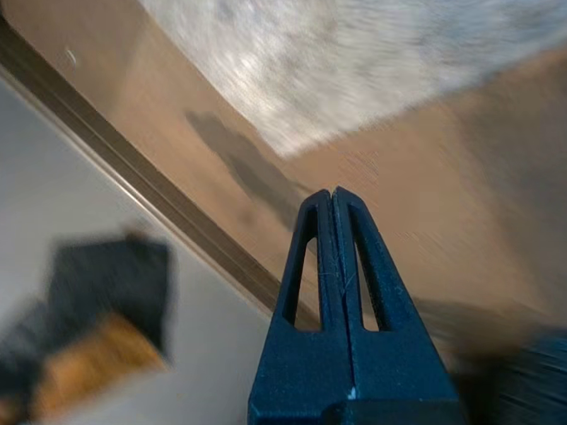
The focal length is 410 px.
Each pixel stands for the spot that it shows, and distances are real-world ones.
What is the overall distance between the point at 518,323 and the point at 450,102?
0.278m

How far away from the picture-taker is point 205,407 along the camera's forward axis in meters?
0.807

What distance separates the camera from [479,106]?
0.822 feet

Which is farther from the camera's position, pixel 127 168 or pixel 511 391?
pixel 127 168

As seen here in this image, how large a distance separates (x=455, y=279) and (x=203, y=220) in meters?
0.517

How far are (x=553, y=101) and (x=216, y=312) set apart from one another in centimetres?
72.4

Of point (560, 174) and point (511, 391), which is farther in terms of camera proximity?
point (511, 391)

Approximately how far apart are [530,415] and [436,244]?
164 mm

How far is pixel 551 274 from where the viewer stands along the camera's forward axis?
0.325 m

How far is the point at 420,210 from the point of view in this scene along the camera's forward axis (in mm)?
376

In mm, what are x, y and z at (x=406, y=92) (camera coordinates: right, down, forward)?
(82, -80, 272)

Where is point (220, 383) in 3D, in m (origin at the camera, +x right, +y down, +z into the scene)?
(-0.128, 0.348, 0.825)

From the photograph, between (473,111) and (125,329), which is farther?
(125,329)

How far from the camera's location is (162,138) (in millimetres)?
652

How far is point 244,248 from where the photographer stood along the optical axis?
83.4cm

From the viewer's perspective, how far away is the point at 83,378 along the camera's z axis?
44.5 centimetres

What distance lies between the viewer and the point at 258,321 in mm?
869
